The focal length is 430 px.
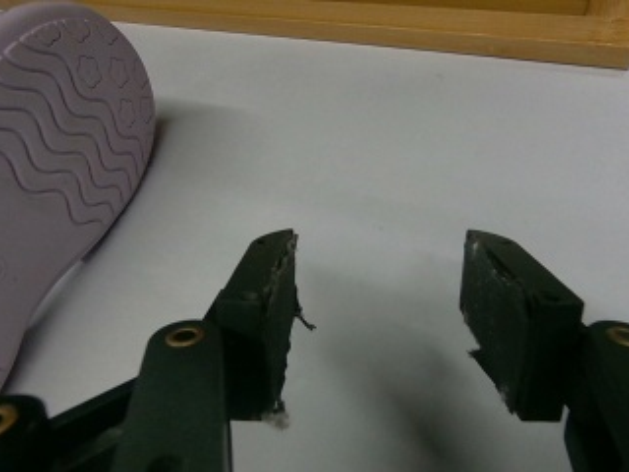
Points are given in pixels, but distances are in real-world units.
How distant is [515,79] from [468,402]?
5.22 inches

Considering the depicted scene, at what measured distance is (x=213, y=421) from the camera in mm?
52

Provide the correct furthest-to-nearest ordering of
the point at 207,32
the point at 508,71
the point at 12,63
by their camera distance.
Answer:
the point at 207,32
the point at 508,71
the point at 12,63

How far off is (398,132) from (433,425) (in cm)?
10.9

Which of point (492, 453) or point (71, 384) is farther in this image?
point (71, 384)

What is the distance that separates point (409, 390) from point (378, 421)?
0.039 ft

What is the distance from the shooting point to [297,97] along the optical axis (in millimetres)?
196

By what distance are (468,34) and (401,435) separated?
16.3 centimetres

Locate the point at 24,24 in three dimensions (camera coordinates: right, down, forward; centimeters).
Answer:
(-8.4, -6.2, 13.0)

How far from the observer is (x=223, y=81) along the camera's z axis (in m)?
0.216

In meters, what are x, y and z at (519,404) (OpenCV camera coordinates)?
(0.035, 0.029, 0.071)

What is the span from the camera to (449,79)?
18.1 cm

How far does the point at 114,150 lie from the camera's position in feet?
0.540

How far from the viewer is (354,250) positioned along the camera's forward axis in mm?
143

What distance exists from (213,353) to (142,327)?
9.1 centimetres

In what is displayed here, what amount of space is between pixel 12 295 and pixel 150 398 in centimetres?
10.4

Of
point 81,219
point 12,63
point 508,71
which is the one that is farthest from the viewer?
point 508,71

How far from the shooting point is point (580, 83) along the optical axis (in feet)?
0.534

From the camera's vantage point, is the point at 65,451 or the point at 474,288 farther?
the point at 474,288

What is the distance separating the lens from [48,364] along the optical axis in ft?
0.476

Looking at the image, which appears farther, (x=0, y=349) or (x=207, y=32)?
(x=207, y=32)

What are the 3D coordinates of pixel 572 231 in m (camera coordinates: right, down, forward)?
(0.082, -0.002, 0.129)

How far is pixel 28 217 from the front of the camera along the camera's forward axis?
5.28 inches
